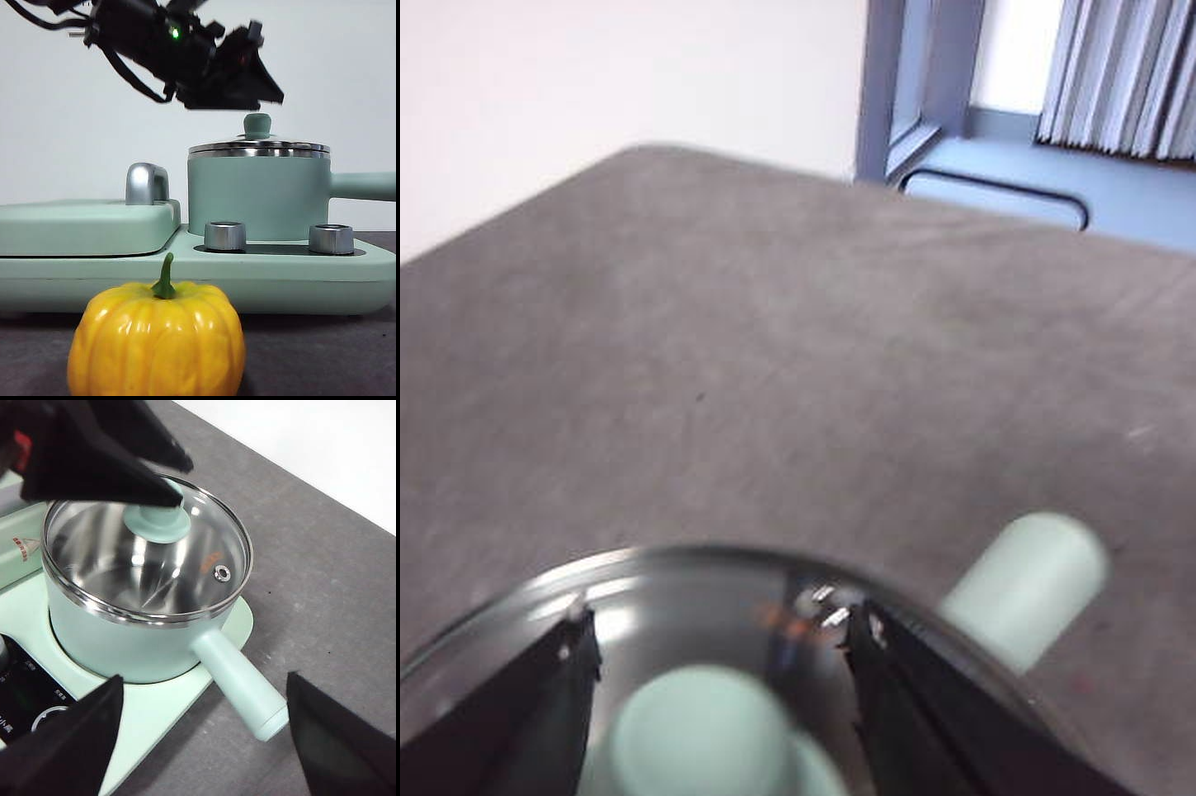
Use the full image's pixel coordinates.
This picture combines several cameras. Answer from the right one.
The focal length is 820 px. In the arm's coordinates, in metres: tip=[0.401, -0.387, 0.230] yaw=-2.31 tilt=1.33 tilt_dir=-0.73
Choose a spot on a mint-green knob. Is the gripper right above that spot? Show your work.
Mint-green knob: pixel (699, 747)
Going straight down, the gripper lands at: (727, 648)
Gap right in the picture ≈ -0.004 m
Gap up in the picture ≈ -0.019 m
Picture right, in the arm's axes = (cos(yaw), sin(yaw)) = (cos(-2.31), sin(-2.31)) = (-0.674, -0.739)
Picture up, in the arm's axes = (-sin(yaw), cos(yaw)) = (0.739, -0.674)
Move = gap right × picture right + gap up × picture up = -0.004 × (-0.674, -0.739) + (-0.019) × (0.739, -0.674) = (-0.011, 0.016) m
Target = tip + move = (0.401, -0.387) + (-0.011, 0.016) = (0.390, -0.371) m
Distance to move = √((-0.011)² + 0.016²) = 0.019 m
Lined up (within 0.02 m)? 0.019 < 0.02, so yes
